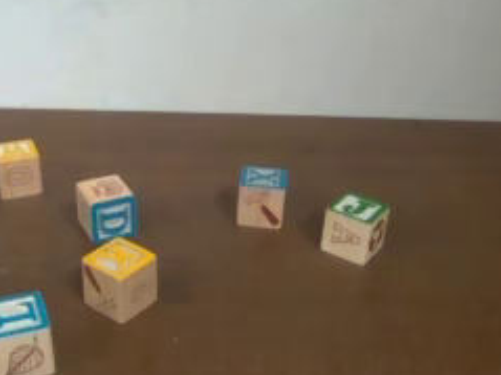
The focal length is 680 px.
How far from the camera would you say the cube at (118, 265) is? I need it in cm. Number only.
37
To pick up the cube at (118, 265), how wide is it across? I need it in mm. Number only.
39
